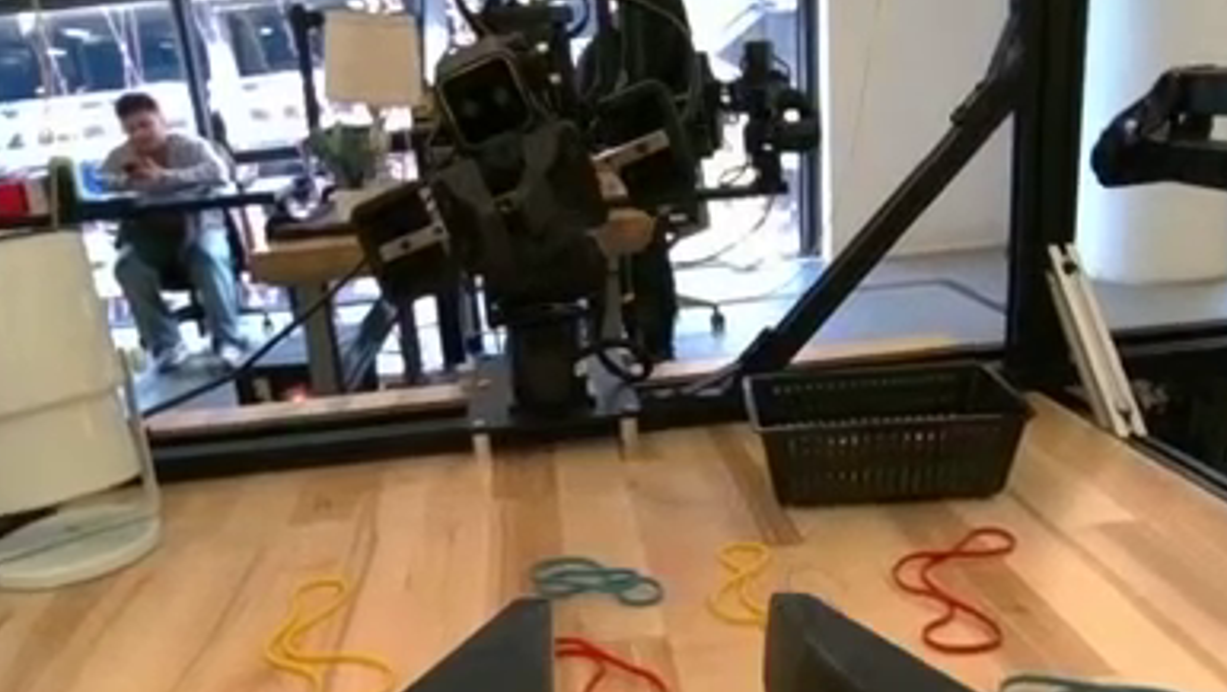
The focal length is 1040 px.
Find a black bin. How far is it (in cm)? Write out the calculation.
Position in the image: (881, 435)
Edges: (762, 441), (1020, 428)
Size in pixels = sqrt((1020 - 762)^2 + (441 - 428)^2) = 258 px
Actual size ≈ 14.2 cm
Depth = focal length * actual size / size in pixels = 1040 * 14.2 / 258 = 57.2 cm
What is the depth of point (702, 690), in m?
0.439
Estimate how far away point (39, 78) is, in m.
3.892
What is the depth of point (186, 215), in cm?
353.1
